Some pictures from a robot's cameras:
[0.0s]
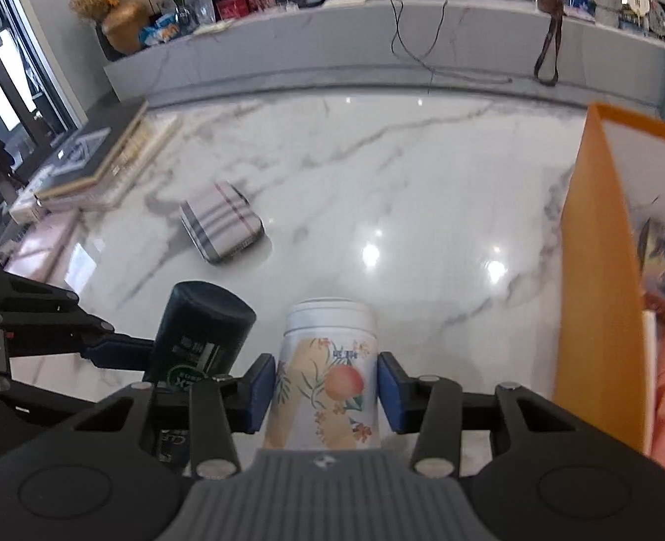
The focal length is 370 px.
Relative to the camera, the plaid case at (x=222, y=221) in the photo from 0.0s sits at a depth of thirty-three centimetres.
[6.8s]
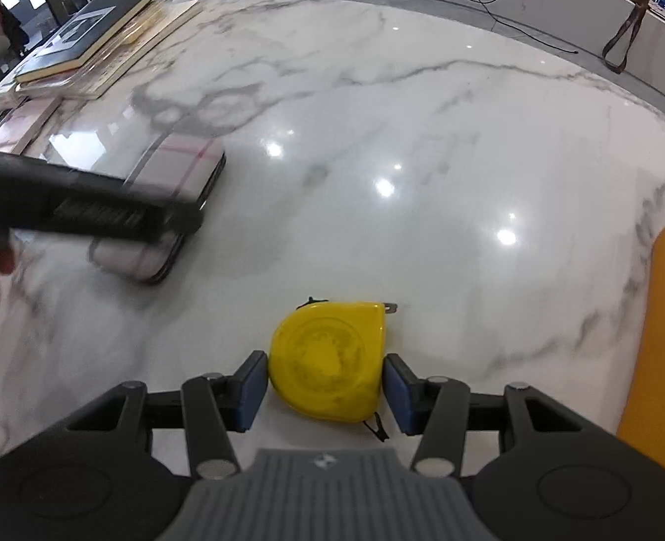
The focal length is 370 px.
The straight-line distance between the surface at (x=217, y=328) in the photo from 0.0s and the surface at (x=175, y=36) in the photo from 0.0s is two hundred twenty centimetres.
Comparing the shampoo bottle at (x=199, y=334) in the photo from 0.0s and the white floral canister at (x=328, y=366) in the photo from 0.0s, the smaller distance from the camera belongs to the white floral canister.
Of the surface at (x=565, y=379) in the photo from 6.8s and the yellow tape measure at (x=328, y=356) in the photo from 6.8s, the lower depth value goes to the yellow tape measure at (x=328, y=356) in the photo from 6.8s.
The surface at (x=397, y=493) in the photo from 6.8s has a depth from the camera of five centimetres.
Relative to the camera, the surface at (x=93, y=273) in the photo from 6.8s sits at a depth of twenty-one centimetres.
